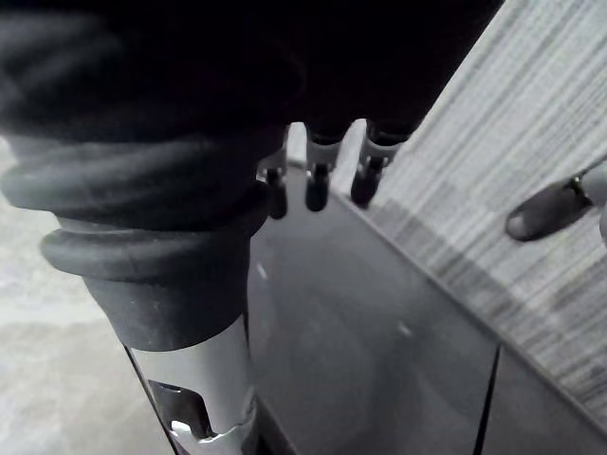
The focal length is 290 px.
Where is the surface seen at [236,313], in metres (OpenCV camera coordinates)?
(-0.014, 0.018, 0.069)

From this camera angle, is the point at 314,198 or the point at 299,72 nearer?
the point at 299,72

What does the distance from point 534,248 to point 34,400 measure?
2.150 feet

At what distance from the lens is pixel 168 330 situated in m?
0.06

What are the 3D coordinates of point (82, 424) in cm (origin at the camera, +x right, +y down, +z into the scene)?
(-11.3, 9.9, 15.2)

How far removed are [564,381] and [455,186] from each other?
387mm

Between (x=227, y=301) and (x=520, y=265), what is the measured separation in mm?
608

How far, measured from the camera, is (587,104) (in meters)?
0.43

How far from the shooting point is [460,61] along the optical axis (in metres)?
0.08

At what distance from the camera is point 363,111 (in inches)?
3.62

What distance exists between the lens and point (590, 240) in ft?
1.47

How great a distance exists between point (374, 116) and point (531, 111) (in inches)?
21.48

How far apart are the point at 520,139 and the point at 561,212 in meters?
0.14

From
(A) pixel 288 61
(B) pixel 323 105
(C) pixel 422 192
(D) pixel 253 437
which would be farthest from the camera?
(C) pixel 422 192

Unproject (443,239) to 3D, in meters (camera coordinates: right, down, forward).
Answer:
(0.301, 0.001, 0.586)

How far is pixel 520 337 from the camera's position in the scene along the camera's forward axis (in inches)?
20.63

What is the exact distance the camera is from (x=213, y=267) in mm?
61

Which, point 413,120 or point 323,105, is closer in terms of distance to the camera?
point 323,105

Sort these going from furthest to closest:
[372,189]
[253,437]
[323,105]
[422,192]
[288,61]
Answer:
[422,192], [372,189], [253,437], [323,105], [288,61]

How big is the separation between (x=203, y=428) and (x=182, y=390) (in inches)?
0.77

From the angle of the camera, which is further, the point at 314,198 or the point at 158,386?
the point at 314,198

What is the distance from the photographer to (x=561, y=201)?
45.6 cm

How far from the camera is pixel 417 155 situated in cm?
59.6
